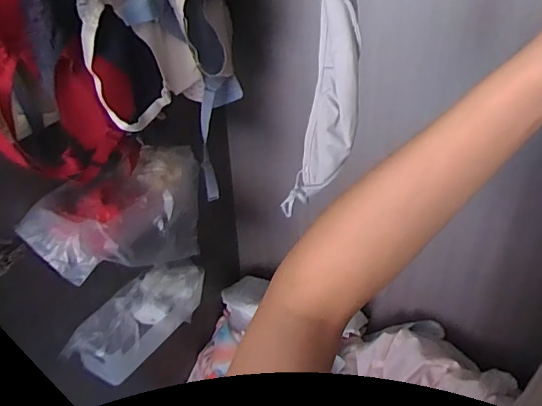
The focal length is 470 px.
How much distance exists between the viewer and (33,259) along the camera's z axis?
0.66 meters

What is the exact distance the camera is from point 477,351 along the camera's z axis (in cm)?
98.0

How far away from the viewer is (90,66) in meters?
0.55

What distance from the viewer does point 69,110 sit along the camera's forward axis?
1.963 feet

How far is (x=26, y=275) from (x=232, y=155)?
21.34 inches

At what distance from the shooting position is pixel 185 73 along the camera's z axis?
762 mm

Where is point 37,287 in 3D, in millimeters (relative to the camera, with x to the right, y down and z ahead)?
(-333, 120, 670)

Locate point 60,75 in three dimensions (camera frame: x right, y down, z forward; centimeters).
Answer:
(-23.9, -14.4, 53.5)

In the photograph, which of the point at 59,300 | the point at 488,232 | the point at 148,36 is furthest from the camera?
the point at 488,232

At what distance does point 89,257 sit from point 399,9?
23.42 inches

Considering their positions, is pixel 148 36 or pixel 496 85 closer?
pixel 496 85

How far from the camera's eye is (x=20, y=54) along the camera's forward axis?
0.51 m

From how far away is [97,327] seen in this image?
791 millimetres

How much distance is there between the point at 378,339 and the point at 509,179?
0.43 m

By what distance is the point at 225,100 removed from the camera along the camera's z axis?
81.0cm

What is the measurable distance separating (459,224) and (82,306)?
0.69m

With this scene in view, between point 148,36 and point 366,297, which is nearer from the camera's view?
point 366,297

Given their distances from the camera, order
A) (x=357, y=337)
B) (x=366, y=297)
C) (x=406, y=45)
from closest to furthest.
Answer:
(x=366, y=297), (x=406, y=45), (x=357, y=337)

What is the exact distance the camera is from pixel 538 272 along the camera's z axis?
85.5 cm

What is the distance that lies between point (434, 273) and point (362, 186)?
720mm

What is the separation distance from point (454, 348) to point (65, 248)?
30.92 inches

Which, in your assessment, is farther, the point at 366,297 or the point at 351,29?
the point at 351,29

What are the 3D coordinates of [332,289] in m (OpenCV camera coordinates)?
(0.042, 0.059, 0.318)
